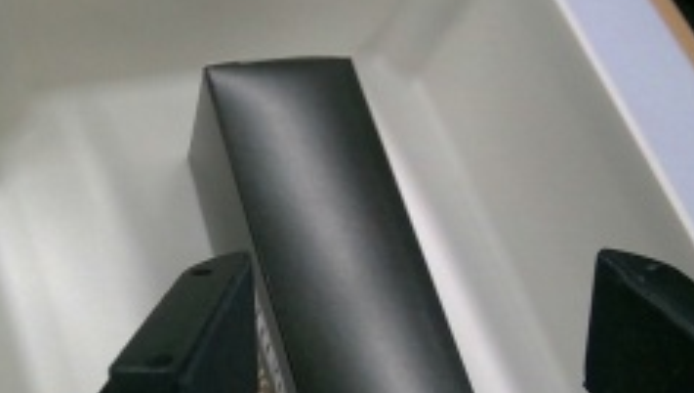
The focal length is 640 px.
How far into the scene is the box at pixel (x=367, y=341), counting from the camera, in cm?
16.8 centimetres

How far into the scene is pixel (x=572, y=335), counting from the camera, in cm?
24.1 centimetres

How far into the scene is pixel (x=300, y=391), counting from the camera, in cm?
15.7 centimetres

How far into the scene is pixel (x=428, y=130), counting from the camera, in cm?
28.6 centimetres

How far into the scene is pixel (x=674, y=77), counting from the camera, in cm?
37.7 centimetres

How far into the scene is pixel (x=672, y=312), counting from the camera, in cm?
7.6 centimetres

